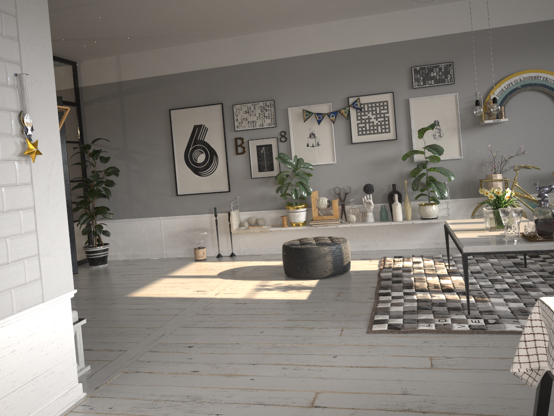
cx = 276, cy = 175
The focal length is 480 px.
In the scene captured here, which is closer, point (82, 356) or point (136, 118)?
point (82, 356)

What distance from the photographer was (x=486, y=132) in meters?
5.82

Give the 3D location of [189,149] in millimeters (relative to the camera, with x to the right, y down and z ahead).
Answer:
(-1245, -360, 6779)

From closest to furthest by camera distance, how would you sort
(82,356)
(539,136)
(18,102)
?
1. (18,102)
2. (82,356)
3. (539,136)

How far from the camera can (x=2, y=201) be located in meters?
2.21

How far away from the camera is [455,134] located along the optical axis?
5.89m

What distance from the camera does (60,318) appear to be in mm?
2555

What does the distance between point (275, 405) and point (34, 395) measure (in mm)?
1183

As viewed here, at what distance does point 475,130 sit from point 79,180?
18.1 feet

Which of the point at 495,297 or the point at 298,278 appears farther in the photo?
the point at 298,278

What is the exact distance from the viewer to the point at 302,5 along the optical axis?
5485 mm

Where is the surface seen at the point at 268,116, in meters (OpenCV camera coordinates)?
(-0.12, -0.80, 6.47)

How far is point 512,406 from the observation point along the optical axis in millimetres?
2186

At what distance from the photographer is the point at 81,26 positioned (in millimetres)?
5589

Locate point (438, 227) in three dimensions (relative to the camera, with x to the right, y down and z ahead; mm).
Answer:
(2023, 657, 5997)

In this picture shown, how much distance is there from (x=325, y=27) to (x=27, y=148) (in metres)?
4.66

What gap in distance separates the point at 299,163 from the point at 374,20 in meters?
2.05

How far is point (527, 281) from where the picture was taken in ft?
13.5

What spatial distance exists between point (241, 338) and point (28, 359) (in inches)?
56.2

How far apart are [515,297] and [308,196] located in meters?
3.13

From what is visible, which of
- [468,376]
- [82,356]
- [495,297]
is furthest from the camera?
[495,297]

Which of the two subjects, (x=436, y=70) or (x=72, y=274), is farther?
(x=436, y=70)

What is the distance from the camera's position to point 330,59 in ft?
20.5
